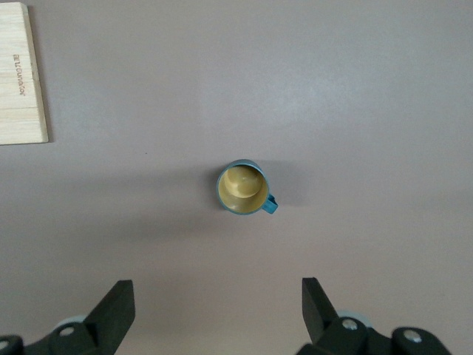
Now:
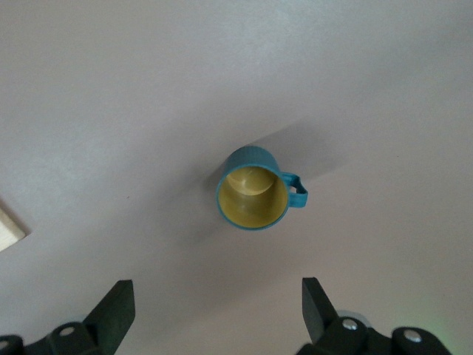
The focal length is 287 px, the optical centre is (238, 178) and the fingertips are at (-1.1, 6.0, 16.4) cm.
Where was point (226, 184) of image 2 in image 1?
[223, 180]
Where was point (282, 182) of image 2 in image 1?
[266, 186]
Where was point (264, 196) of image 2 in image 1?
[248, 199]
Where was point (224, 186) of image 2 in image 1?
[222, 180]
